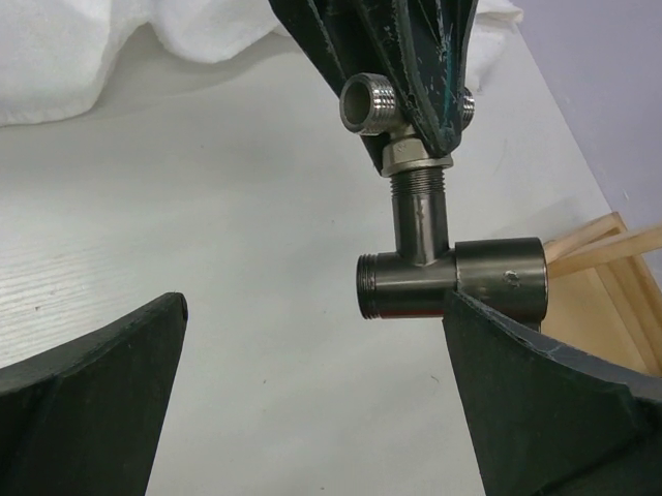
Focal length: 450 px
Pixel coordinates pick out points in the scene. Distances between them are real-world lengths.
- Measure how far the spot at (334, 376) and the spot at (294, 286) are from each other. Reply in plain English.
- Roughly 3.1 inches.
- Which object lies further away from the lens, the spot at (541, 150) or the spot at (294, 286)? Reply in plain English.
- The spot at (541, 150) lies farther out.
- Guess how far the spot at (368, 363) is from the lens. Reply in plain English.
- About 14.6 inches.
